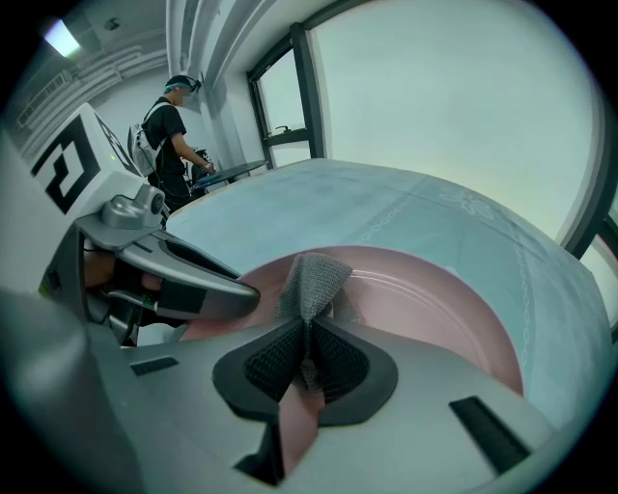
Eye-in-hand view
How far away from the viewer does the bunched grey cloth at (x=311, y=279) sit? Answer in millimeters.
=> 112 millimeters.
By what amount is pixel (x=321, y=141) deeper than pixel (x=260, y=234)? Answer in millimeters.
=> 749 millimeters.
Pixel (x=238, y=298) or pixel (x=332, y=180): which one is nearer the camera?
=> Pixel (x=238, y=298).
What is the direct line distance between the bunched grey cloth at (x=311, y=279) and pixel (x=332, y=180)? Answer in millimeters.
=> 362 millimeters.
Tell me the distance between the camera and pixel (x=285, y=138). Answer in millimeters.
=> 1281 millimeters.
What's the 3D distance pixel (x=321, y=141) to pixel (x=238, y=298)? Answer in millimeters.
=> 1249 millimeters.
